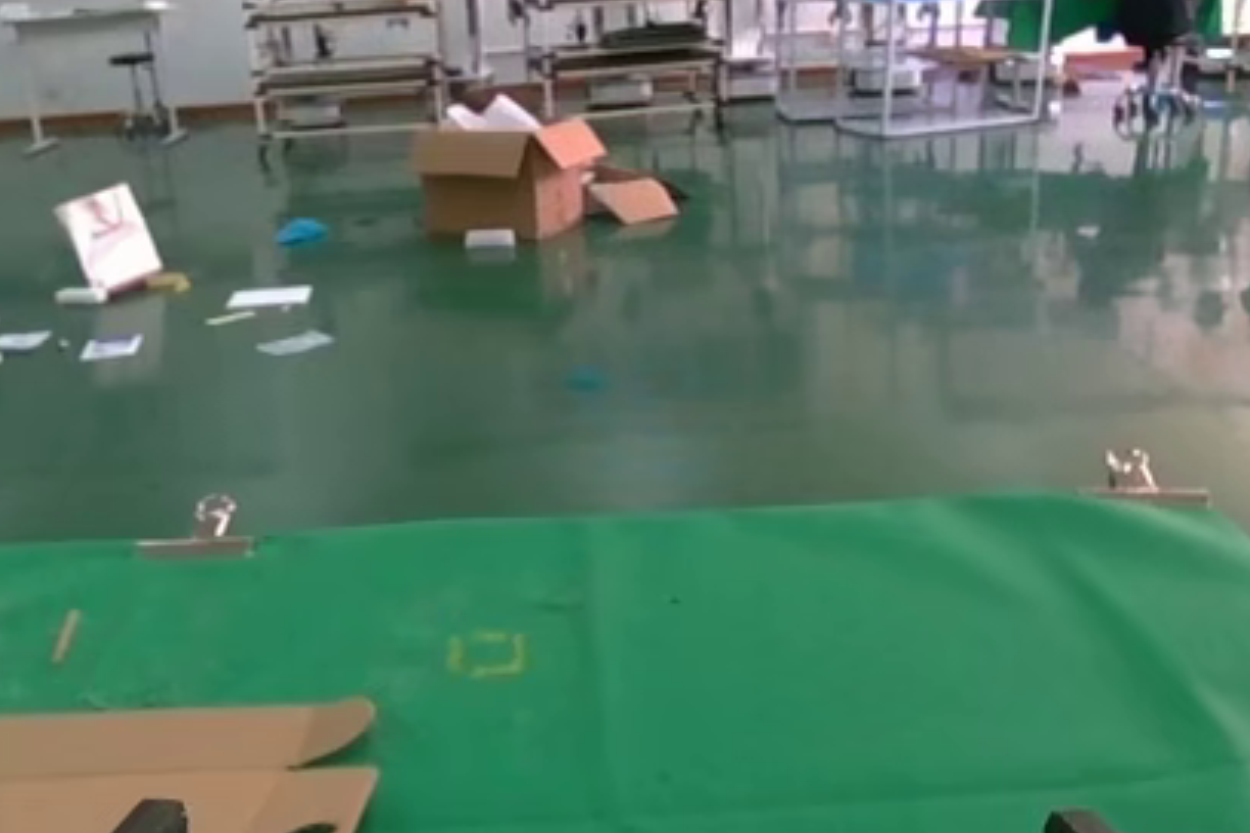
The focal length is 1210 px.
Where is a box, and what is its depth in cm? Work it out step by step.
Pixel: (485, 179)
Edge pixels: (425, 187), (584, 177)
Size in pixels = √((584 − 425)² + (187 − 177)²) = 159 px
Actual size ≈ 60.8 cm
Depth = focal length × actual size / size in pixels = 1210 × 60.8 / 159 = 462.7 cm
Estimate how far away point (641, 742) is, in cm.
55.0
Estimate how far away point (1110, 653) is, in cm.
59.2
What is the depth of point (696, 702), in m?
0.578
